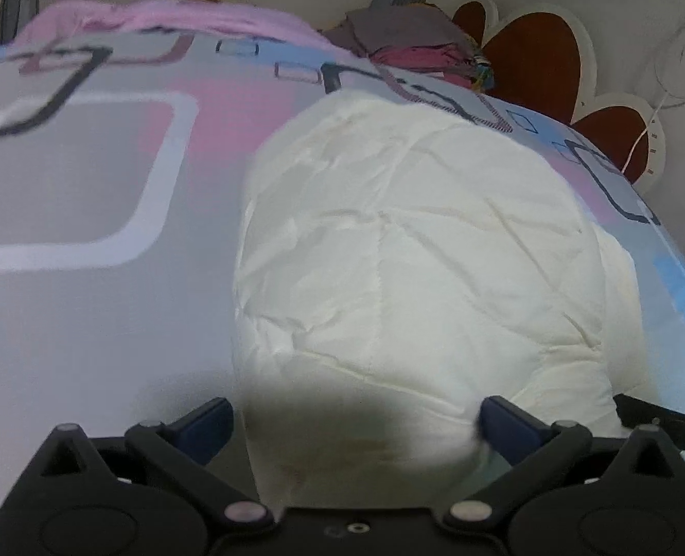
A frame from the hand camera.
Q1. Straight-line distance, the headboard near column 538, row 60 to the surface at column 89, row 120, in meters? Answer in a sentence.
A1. Measured point to point, the headboard near column 538, row 60 and the surface at column 89, row 120 are 1.593 meters apart.

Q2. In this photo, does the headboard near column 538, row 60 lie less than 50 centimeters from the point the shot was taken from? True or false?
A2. False

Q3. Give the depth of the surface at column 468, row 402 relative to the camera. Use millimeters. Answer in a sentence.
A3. The camera is separated from the surface at column 468, row 402 by 126 millimeters.

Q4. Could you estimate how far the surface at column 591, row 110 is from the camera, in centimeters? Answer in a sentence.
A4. The depth of the surface at column 591, row 110 is 106.6 centimeters.

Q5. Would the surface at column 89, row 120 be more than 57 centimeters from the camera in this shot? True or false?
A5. False

